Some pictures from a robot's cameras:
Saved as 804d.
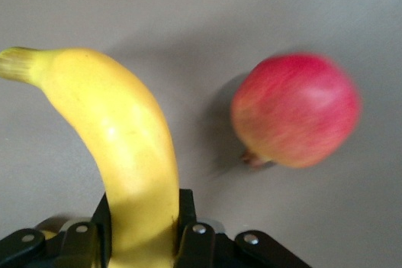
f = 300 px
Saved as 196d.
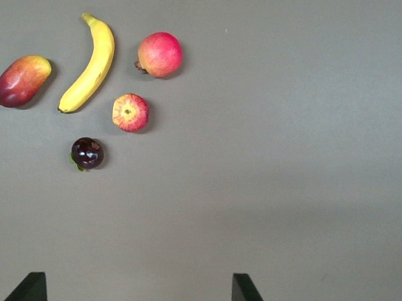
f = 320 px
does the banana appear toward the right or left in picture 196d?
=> Left.
